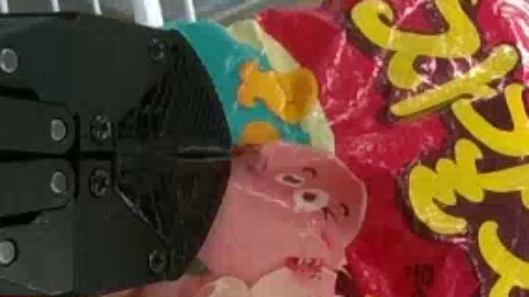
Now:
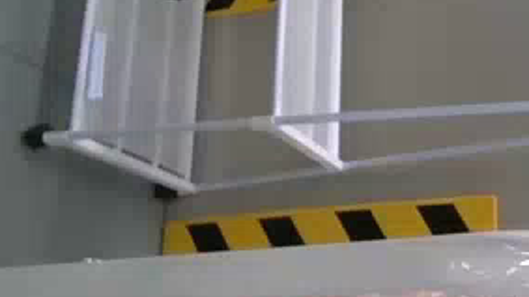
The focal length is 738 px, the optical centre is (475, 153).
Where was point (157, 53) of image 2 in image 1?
out of view
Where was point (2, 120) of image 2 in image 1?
out of view
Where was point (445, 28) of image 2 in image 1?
out of view
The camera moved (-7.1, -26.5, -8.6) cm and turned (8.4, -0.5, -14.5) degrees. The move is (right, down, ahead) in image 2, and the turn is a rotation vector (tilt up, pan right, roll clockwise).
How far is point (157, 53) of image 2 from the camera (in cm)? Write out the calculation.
Match in image 1: out of view, so can't triangulate
Depth by eye ≈ 164.5 cm
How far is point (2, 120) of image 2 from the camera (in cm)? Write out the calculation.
Match in image 1: out of view, so can't triangulate
Depth by eye ≈ 131.2 cm
